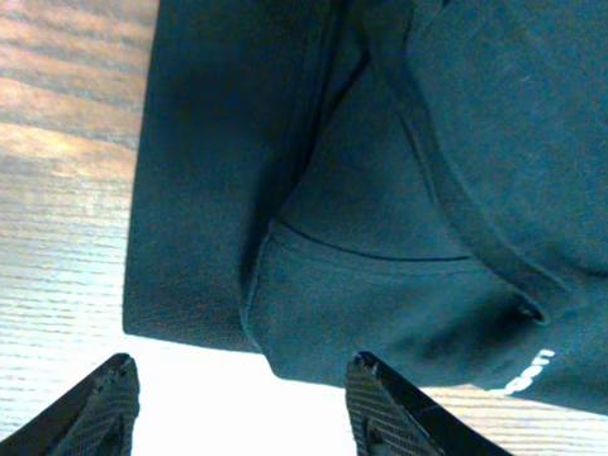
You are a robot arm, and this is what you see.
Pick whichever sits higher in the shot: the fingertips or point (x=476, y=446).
The fingertips.
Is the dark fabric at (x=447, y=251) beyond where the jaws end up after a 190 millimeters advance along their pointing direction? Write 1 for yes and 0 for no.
0
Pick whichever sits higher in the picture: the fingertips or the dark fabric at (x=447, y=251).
The dark fabric at (x=447, y=251).
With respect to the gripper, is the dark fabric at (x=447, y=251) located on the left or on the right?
Right.
